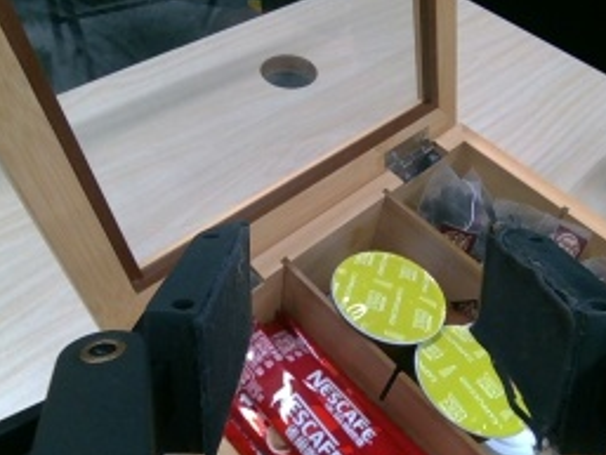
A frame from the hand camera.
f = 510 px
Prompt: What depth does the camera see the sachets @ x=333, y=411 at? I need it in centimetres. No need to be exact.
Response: 22

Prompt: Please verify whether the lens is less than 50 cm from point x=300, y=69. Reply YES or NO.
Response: YES.

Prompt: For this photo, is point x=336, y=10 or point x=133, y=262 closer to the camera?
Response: point x=133, y=262

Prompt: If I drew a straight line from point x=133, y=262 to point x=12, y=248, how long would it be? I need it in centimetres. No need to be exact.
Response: 16

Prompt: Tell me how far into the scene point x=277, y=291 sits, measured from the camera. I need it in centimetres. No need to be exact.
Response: 24

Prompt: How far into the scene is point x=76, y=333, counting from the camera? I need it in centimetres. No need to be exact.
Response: 29

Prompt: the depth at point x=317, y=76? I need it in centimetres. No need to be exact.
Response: 24

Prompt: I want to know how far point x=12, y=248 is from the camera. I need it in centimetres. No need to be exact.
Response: 32

